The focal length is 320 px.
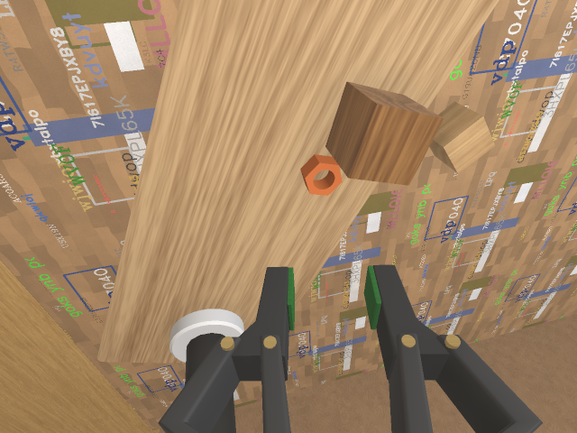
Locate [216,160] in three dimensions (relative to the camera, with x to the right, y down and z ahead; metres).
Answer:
(-0.060, -0.048, 0.271)

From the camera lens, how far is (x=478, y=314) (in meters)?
0.548

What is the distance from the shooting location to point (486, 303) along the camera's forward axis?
0.531 metres

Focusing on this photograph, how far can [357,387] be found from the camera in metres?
0.628

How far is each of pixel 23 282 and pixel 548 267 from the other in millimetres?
700

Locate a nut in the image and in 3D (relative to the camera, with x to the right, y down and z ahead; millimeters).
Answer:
(325,182), at (35, -32, 299)

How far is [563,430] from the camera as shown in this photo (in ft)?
1.792

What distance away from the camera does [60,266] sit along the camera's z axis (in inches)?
11.87

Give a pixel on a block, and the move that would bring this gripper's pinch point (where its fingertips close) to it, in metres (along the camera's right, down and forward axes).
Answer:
(380, 134), offset (0.047, -0.087, 0.078)

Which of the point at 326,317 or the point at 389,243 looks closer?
the point at 389,243

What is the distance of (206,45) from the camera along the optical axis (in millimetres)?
219

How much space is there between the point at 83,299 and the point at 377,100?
0.339 m

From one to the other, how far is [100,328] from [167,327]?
70 millimetres

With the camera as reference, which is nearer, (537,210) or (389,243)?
(389,243)

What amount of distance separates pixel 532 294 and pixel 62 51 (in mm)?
710

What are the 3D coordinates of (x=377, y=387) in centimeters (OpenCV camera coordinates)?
(17.7, 33.9, 62.5)

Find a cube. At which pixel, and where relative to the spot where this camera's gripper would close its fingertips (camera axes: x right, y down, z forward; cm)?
(461, 137), offset (12.7, -9.6, 11.9)

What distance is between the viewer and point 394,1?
0.227 meters

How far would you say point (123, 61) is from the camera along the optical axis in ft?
0.706
